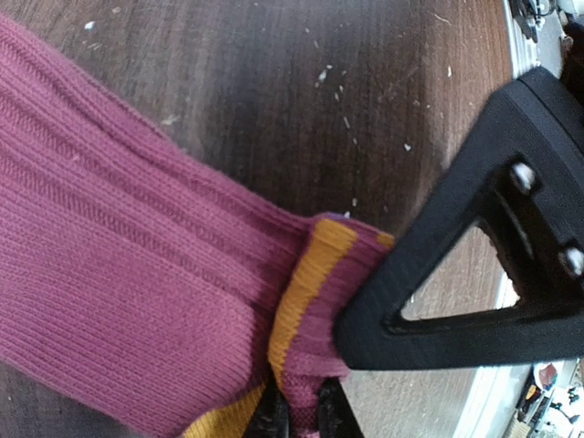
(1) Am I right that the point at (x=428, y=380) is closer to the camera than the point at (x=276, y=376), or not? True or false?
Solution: false
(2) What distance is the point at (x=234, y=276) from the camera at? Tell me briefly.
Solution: 80 mm, roughly.
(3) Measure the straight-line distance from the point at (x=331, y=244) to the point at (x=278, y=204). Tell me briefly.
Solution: Roughly 21 mm in a straight line.
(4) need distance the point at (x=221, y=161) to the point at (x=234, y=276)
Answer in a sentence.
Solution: That's roughly 31 mm.
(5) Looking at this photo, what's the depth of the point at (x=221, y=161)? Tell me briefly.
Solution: Roughly 79 mm.
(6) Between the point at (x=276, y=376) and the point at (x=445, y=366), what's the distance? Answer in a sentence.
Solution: I'd say 44 mm.
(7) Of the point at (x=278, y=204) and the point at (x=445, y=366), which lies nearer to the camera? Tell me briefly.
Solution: Going with the point at (x=445, y=366).
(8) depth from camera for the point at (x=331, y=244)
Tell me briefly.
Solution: 80 mm, roughly.
